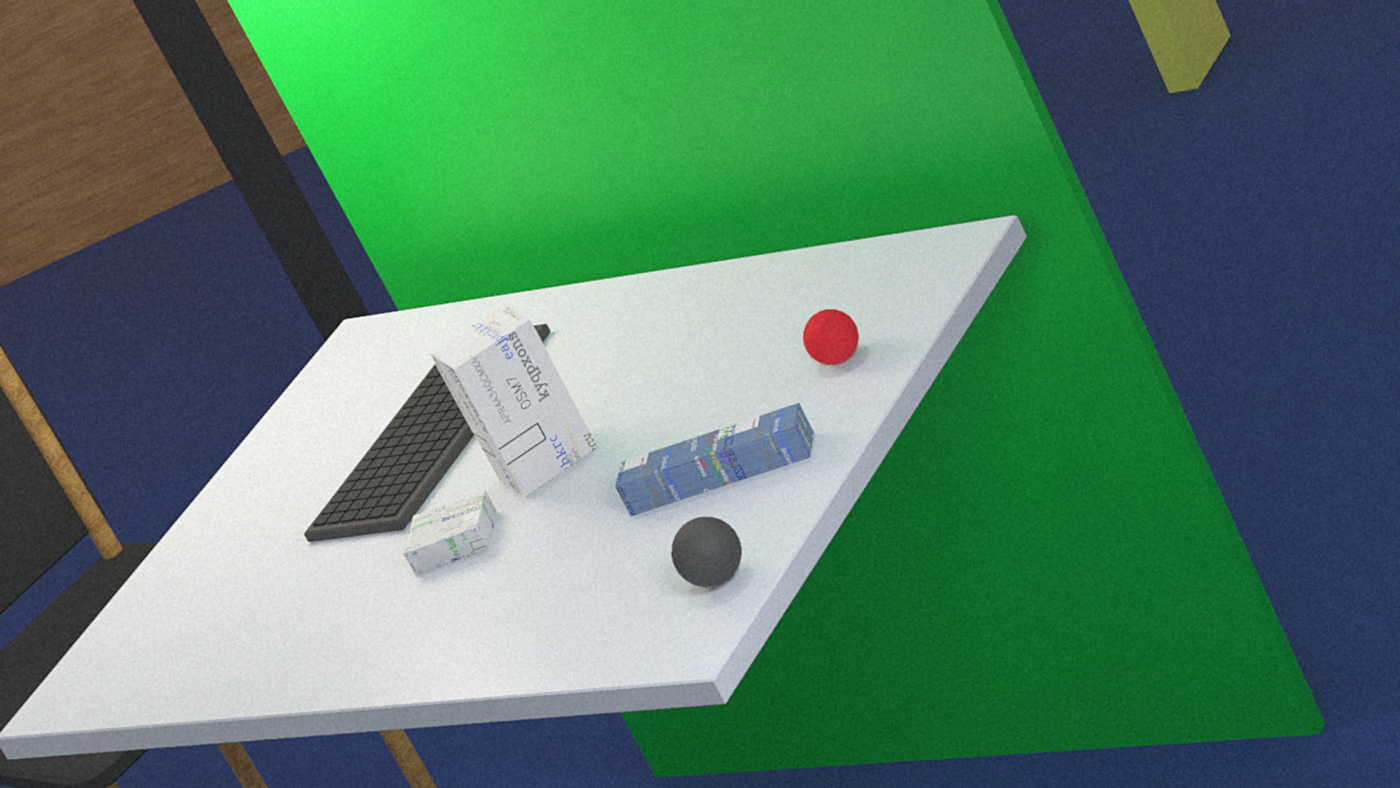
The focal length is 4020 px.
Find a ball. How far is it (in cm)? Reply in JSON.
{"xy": [706, 551], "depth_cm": 374.2}
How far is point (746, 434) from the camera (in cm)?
392.9
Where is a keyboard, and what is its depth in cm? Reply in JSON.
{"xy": [400, 464], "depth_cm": 426.5}
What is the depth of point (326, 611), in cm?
408.9
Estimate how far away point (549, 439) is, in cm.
410.6
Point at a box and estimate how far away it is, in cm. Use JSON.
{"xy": [715, 459], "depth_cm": 392.9}
